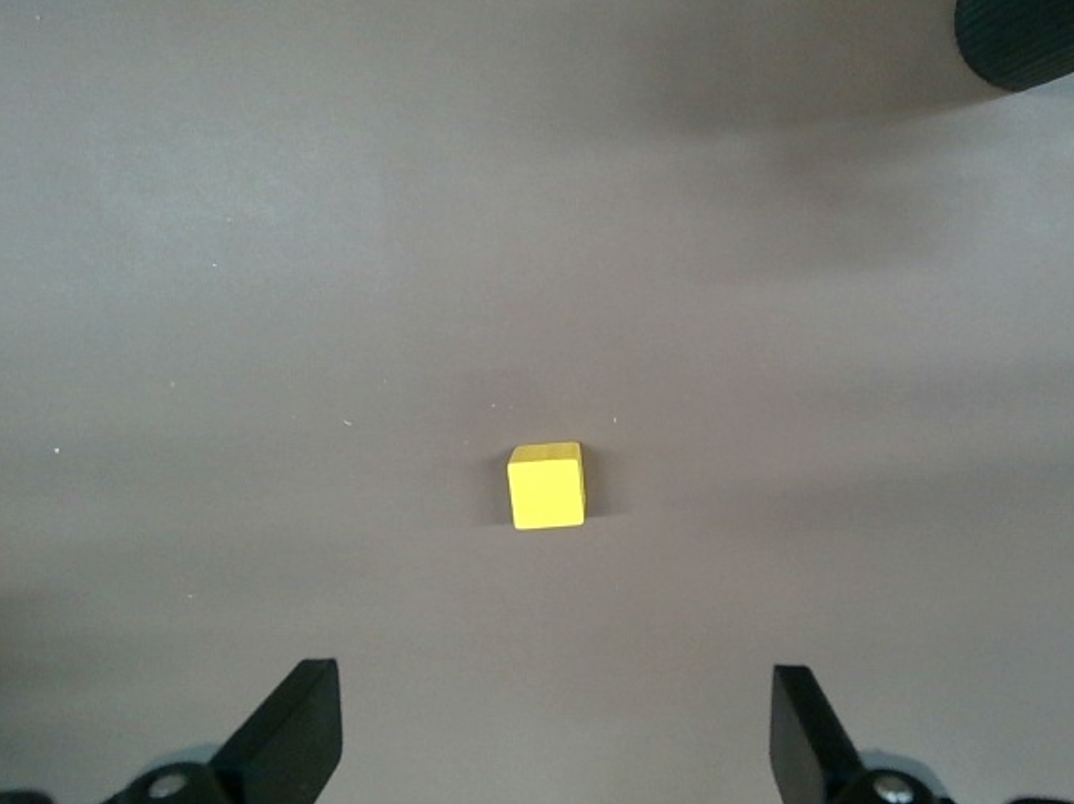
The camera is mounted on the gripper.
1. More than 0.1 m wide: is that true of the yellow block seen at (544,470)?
no
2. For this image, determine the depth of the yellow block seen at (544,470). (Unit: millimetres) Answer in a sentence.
Seen from the camera, the yellow block seen at (544,470) lies at a depth of 507 mm.
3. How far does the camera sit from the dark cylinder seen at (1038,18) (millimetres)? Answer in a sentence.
The dark cylinder seen at (1038,18) is at a depth of 406 mm.
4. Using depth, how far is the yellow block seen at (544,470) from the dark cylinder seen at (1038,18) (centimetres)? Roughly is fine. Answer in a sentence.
From the yellow block seen at (544,470) to the dark cylinder seen at (1038,18) it is 40 cm.
